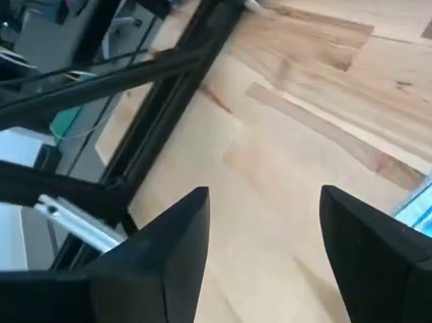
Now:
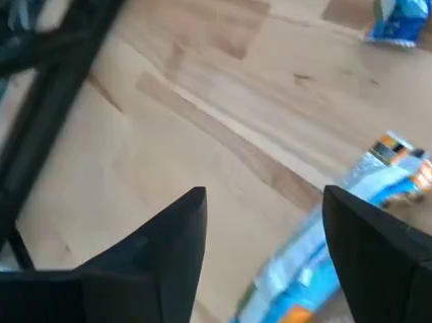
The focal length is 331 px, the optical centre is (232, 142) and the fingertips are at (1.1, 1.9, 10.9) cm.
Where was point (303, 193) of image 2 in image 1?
[407, 176]
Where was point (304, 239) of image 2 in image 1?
[413, 205]
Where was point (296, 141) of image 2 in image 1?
[399, 135]
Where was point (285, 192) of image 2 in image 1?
[389, 176]
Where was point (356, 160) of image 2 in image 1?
out of view
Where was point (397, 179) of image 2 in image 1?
out of view
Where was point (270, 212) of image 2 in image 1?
[374, 192]
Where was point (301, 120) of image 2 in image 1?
[404, 118]
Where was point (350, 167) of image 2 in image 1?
out of view
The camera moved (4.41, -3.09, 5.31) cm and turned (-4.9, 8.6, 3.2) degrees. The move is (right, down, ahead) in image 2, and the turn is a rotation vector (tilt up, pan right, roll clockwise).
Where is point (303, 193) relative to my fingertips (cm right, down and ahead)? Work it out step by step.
Match in image 1: (407, 176)
Lens distortion: small
Corrected for the turn = (407, 176) rotated by (4.9, -8.6, -3.2) degrees = (348, 138)
Parallax in y = 138 - 193 = -55 px
Pixels from centre = 138 - 142 = -4 px
Depth = (focal length * move down - pixels from centre * move ahead) / parallax = (331 * (-3.09) - (-4) * 5.31) / (-55) = (-1022.79 - (-21.24)) / (-55) = -1001.55 / (-55) = 18.2 cm
Right of the camera = (x - centre x) * depth / focal length = (303 - 232) * 18.2 / 331 = 3.9 cm
Down from the camera = (y - centre y) * depth / focal length = (193 - 142) * 18.2 / 331 = 2.8 cm
From the fingertips = (right, down, depth) - fingertips = (3.9, 2.8, 18.2) - (1.1, 1.9, 10.9) = (2.8, 0.9, 7.3) cm
Between the fingers? no
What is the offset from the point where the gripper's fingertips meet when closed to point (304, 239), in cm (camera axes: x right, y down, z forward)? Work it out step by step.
Match in image 1: (413, 205)
Lens distortion: small
Corrected for the turn = (413, 205) rotated by (4.9, -8.6, -3.2) degrees = (354, 165)
Parallax in y = 165 - 239 = -74 px
Pixels from centre = 165 - 142 = 23 px
Depth = (focal length * move down - pixels from centre * move ahead) / parallax = (331 * (-3.09) - 23 * 5.31) / (-74) = (-1022.79 - 122.13) / (-74) = -1144.92 / (-74) = 15.5 cm
Right of the camera = (x - centre x) * depth / focal length = (304 - 232) * 15.5 / 331 = 3.4 cm
Down from the camera = (y - centre y) * depth / focal length = (239 - 142) * 15.5 / 331 = 4.5 cm
From the fingertips = (right, down, depth) - fingertips = (3.4, 4.5, 15.5) - (1.1, 1.9, 10.9) = (2.3, 2.6, 4.6) cm
Between the fingers? no
